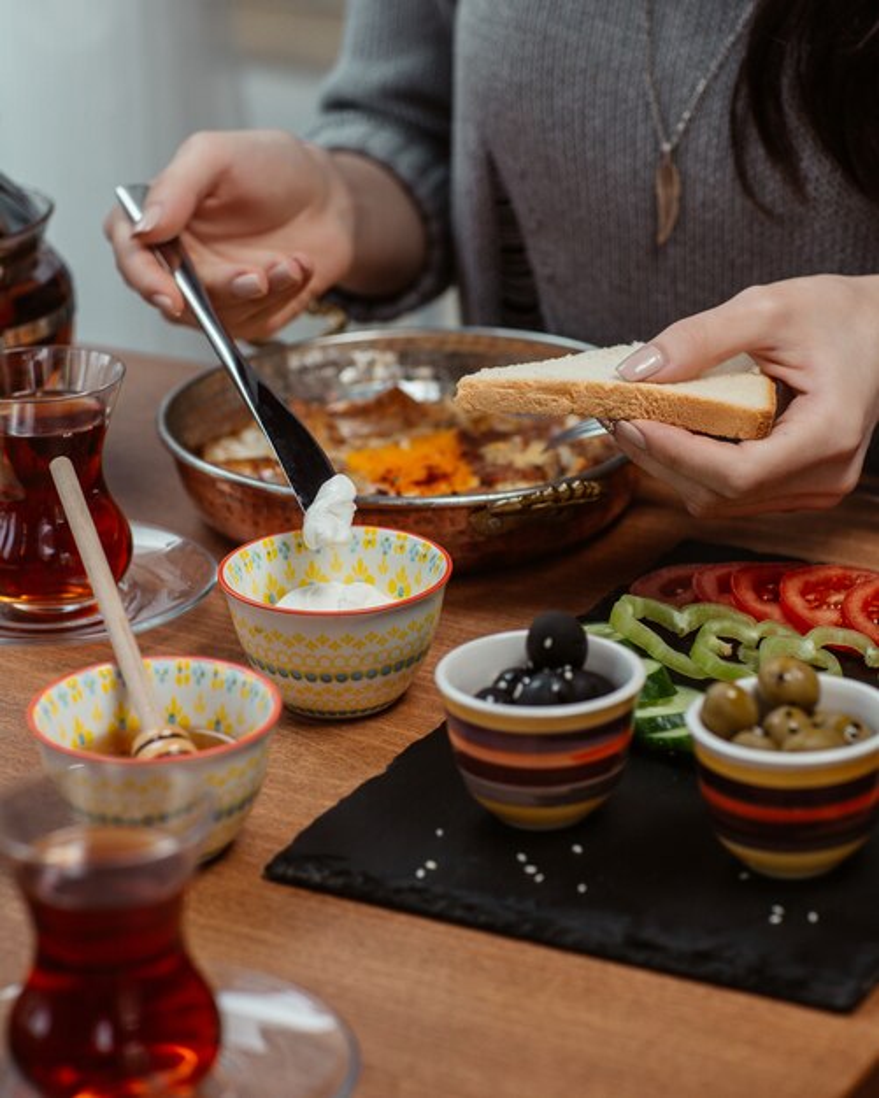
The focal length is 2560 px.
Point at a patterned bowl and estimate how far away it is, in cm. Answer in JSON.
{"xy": [183, 704], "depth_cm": 89.8}
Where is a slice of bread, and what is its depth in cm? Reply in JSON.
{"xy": [627, 400], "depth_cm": 102.0}
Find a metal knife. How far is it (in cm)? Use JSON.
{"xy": [246, 379], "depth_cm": 108.7}
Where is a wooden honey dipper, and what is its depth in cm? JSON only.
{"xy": [116, 625], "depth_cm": 90.3}
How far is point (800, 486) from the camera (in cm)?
104.5
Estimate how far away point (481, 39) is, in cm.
132.4
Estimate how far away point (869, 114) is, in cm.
117.7
